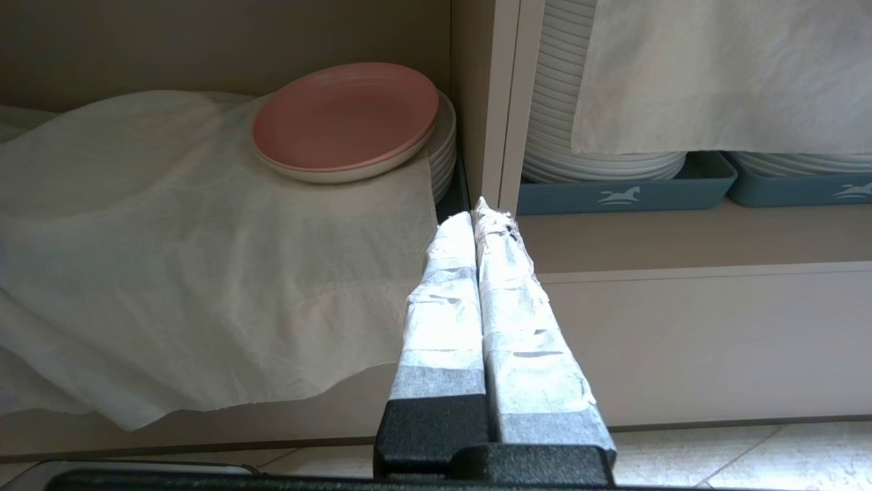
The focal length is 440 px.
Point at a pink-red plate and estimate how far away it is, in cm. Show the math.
Location: (343, 125)
Edges: (254, 142), (438, 104)
Apparent span = √((438 - 254)² + (142 - 104)²) = 188 px
Physical span ≈ 18.0 cm
Depth = focal length · physical span / apparent span = 440 · 18.0 / 188 = 42.1 cm
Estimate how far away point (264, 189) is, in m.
0.396
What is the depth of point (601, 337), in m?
0.473
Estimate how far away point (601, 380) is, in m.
0.536
